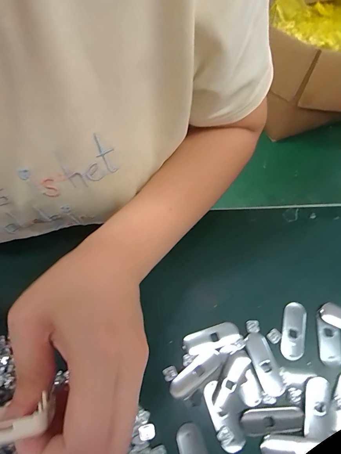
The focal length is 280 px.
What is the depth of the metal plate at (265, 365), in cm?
24.7
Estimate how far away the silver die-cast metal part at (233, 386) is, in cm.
24.0
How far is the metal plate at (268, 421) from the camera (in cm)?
22.9
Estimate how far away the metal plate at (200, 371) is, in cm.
24.4
